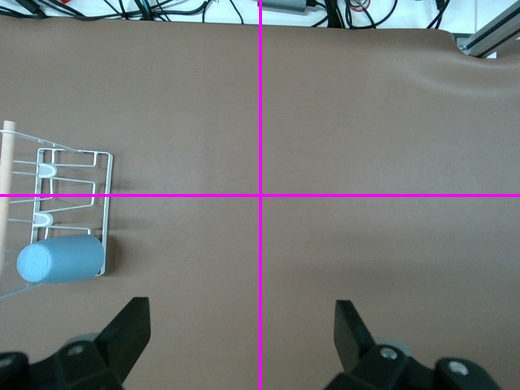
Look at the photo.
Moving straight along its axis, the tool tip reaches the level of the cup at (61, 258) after 275 mm.
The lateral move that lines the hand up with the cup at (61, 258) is 276 mm left.
